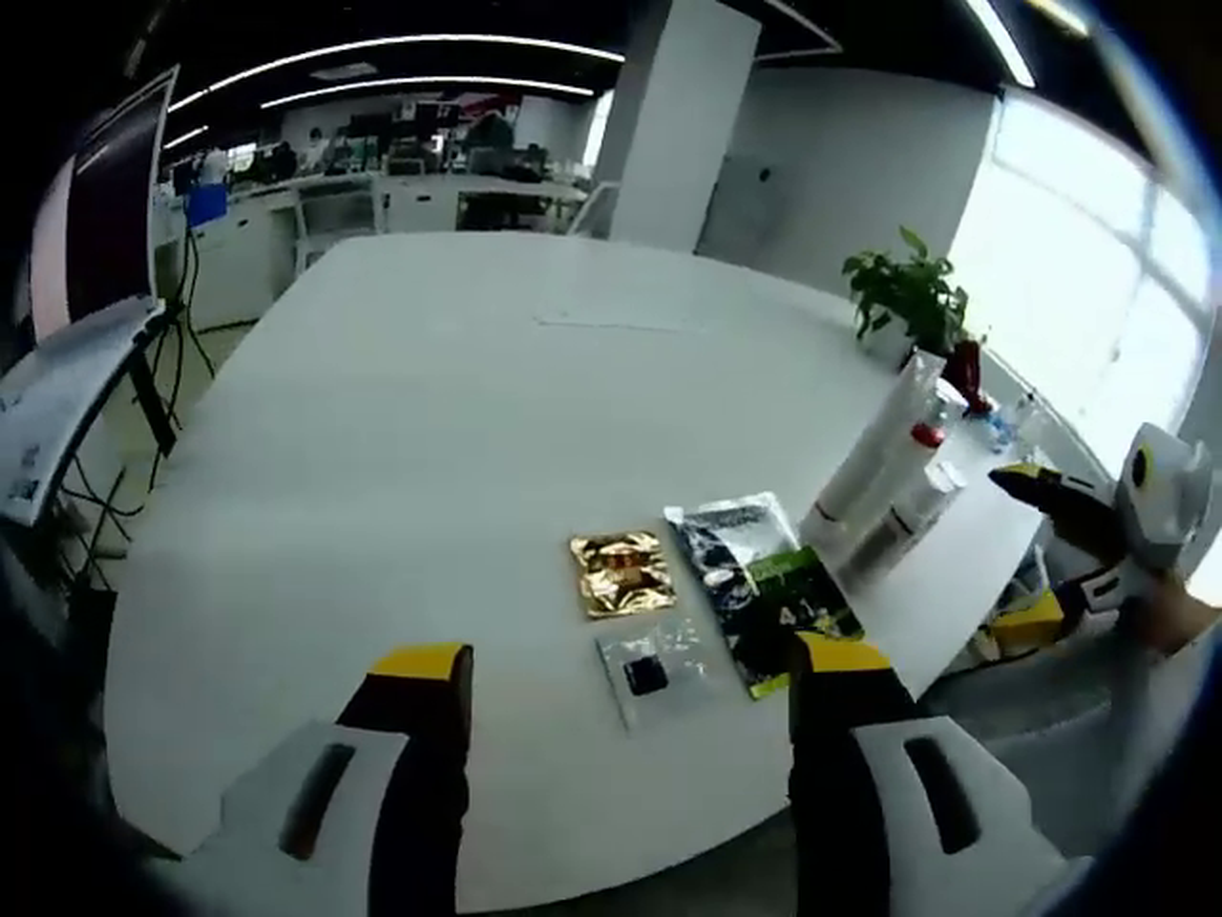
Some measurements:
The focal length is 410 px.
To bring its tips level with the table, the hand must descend 0.109 m.
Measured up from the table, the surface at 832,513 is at 0.040 m.
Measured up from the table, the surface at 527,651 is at 0.000 m.
